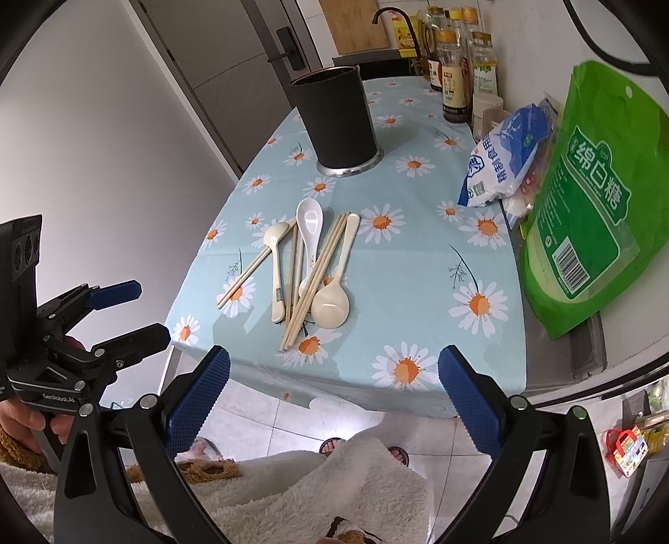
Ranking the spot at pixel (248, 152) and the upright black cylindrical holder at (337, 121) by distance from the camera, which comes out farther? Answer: spot at pixel (248, 152)
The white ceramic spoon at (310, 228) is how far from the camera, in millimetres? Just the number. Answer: 332
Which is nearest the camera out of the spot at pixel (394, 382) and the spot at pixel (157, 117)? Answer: spot at pixel (394, 382)
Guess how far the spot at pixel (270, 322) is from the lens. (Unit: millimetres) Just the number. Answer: 285
